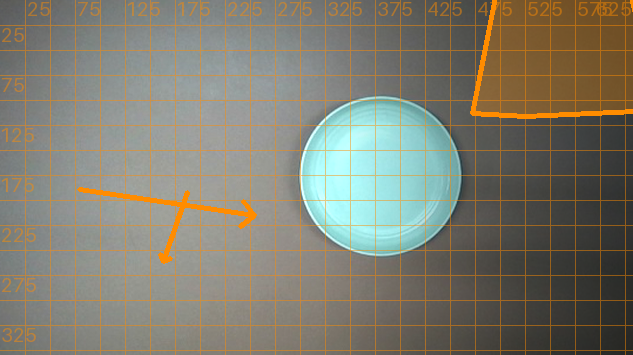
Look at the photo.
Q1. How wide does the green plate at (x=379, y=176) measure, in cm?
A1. 20.1

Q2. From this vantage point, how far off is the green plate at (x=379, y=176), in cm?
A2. 58.5

